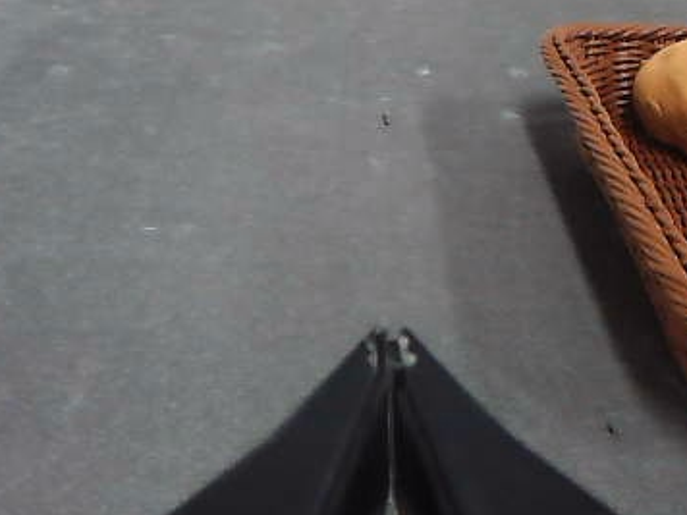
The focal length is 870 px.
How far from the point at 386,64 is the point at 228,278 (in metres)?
0.256

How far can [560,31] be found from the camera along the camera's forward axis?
0.460 meters

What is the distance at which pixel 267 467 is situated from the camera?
0.301 feet

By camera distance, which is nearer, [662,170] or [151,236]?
[151,236]

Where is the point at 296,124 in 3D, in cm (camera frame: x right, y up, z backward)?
(-2.7, 7.5, -49.3)

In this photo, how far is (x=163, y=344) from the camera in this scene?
33.3 centimetres

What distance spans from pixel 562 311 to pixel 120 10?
44.1cm

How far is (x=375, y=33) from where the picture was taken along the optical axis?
62.2 cm

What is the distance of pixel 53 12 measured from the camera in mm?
643

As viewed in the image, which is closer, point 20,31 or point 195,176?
point 195,176

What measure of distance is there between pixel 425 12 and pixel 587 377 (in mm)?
414

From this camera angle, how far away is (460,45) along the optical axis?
0.608m

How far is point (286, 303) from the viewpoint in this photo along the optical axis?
0.355 m

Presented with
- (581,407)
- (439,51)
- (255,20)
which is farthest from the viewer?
(255,20)

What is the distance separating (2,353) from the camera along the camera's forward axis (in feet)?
1.071

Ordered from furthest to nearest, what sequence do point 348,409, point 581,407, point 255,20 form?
point 255,20
point 581,407
point 348,409

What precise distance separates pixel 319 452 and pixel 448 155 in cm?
38.4

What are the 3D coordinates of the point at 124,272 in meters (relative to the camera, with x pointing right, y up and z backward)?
(-0.090, -0.006, -0.369)

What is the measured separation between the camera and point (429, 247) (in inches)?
15.38

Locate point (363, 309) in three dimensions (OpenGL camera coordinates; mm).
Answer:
(8, -21, -354)

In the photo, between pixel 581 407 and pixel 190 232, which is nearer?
pixel 581 407

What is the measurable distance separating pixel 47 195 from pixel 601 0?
486mm

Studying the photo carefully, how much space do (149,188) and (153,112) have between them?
88mm
